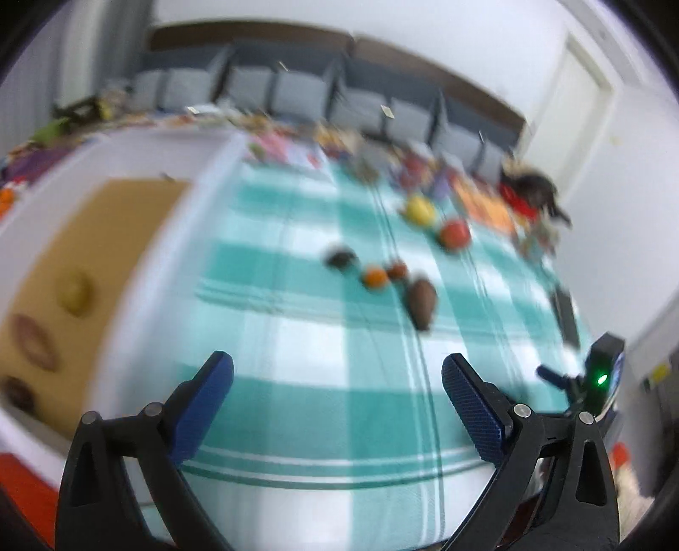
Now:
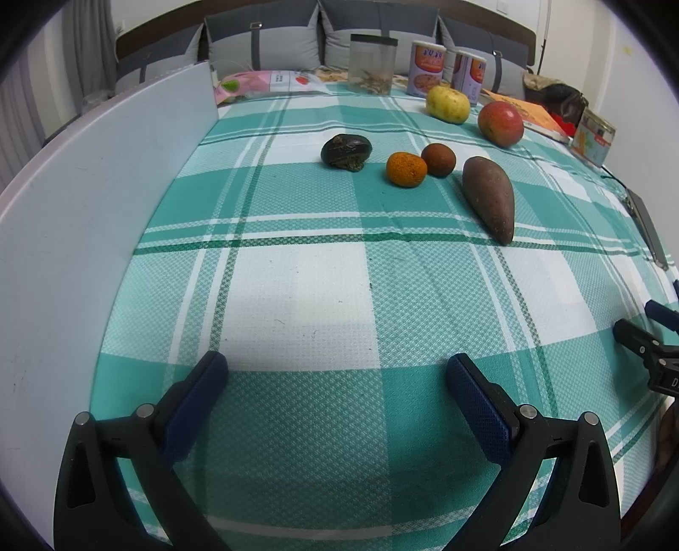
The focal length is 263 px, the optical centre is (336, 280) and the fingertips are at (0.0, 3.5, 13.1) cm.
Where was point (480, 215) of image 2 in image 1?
[412, 311]
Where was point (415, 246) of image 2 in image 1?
[370, 326]
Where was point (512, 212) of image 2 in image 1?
[432, 312]
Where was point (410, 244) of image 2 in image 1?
[367, 324]
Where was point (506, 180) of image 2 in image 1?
[434, 295]
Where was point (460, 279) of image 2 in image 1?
[391, 349]
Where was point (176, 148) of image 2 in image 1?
[222, 215]
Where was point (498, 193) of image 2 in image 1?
[425, 302]
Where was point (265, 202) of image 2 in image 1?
[286, 282]
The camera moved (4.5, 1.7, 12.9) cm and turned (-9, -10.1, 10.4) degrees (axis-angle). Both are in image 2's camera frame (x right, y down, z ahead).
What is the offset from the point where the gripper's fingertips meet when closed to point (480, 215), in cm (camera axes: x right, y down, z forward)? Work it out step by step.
Match in image 1: (412, 311)
Lens distortion: too large to triangulate
Depth by eye ≈ 16.8 cm
Right of the camera ≈ 10.6 cm
Down from the camera ≈ -4.8 cm
Offset = (right, down, depth) - fingertips = (10.6, -4.8, 16.8) - (0.0, 3.5, 13.1) = (10.6, -8.3, 3.7) cm
Between the fingers? no
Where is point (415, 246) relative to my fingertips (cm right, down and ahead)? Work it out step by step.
Match in image 1: (370, 326)
Lens distortion: too large to triangulate
Depth by eye ≈ 15.3 cm
Right of the camera ≈ 4.8 cm
Down from the camera ≈ -2.0 cm
Offset = (right, down, depth) - fingertips = (4.8, -2.0, 15.3) - (0.0, 3.5, 13.1) = (4.8, -5.5, 2.2) cm
Between the fingers? no
